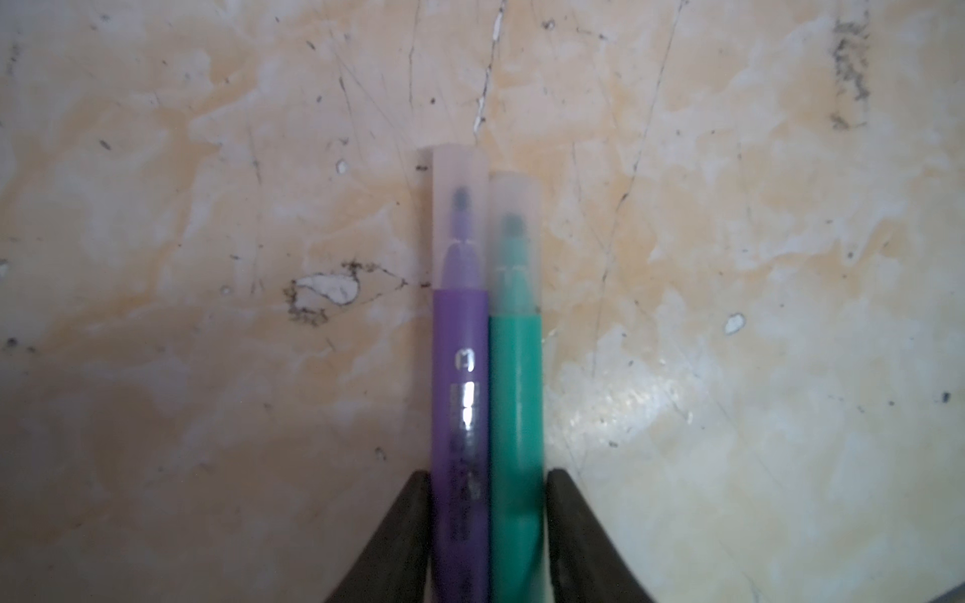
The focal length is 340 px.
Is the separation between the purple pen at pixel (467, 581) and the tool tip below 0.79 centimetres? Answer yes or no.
No.
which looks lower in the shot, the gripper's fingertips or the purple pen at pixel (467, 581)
The purple pen at pixel (467, 581).
